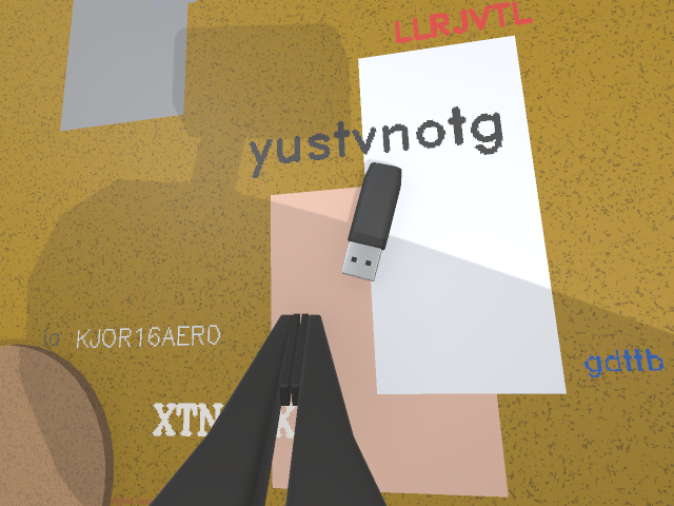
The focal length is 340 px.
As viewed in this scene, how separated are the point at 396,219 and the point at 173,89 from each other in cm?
11.8

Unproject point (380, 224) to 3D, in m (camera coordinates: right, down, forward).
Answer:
(0.016, -0.010, 0.120)

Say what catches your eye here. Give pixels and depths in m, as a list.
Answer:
- plug (372, 220): 0.121 m

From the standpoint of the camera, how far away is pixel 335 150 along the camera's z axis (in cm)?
13.6

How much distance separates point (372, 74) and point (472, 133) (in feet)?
0.156

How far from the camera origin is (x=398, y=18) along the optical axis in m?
0.141

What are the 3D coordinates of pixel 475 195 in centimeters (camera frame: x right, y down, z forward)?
(5.1, -2.1, 12.5)

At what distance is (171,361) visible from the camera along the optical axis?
0.436ft

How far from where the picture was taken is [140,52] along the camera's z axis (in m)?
0.160

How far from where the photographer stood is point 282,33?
149 mm

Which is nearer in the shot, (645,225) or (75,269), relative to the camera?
(645,225)

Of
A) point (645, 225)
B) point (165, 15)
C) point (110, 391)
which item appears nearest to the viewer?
point (645, 225)

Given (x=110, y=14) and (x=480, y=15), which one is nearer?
(x=480, y=15)

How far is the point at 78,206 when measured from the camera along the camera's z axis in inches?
5.96

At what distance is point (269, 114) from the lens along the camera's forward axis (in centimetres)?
14.4

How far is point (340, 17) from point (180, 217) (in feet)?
0.361

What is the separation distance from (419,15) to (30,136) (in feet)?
0.616

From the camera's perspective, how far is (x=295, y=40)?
147 mm
